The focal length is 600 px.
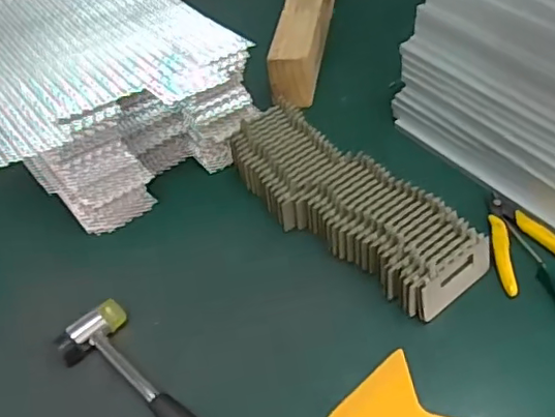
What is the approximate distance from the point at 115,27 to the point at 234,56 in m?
0.134

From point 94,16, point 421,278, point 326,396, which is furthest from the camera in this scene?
point 94,16

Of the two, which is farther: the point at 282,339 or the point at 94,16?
the point at 94,16

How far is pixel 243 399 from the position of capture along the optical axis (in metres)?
0.554

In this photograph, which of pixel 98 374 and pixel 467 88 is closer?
pixel 98 374

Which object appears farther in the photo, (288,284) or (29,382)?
(288,284)

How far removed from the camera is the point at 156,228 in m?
0.606

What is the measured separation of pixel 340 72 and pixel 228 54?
0.759 ft

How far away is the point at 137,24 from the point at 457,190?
0.367 metres

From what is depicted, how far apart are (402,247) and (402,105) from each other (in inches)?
8.71

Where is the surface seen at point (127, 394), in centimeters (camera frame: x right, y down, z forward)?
(-11.9, 14.9, 49.0)

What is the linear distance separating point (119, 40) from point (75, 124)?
12.0 centimetres

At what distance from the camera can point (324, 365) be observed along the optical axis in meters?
0.575

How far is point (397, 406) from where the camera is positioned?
454mm

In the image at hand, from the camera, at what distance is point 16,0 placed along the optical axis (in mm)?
693

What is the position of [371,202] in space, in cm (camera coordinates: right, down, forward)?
(8.5, -0.6, 53.9)

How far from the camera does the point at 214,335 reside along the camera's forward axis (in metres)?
0.563

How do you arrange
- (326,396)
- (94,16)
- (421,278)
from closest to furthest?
(421,278) < (326,396) < (94,16)

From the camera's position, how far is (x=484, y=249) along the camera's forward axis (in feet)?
1.725

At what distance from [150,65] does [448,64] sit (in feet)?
0.945

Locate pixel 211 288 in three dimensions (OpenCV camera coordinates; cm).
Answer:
(-6.2, 7.5, 57.5)

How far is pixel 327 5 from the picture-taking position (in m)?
0.817

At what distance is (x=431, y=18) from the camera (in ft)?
1.946
